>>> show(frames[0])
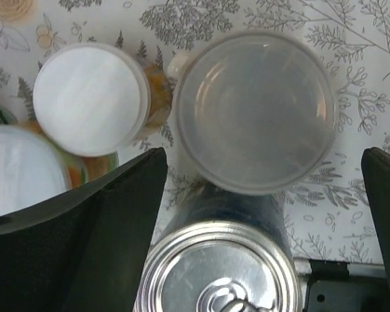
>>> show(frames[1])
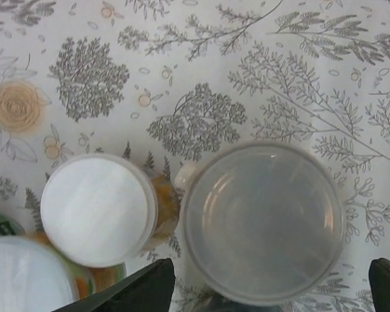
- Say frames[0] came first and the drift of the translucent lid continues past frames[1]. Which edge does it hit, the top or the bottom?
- the bottom
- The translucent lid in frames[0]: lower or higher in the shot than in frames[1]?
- higher
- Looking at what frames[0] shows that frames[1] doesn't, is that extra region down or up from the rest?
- down
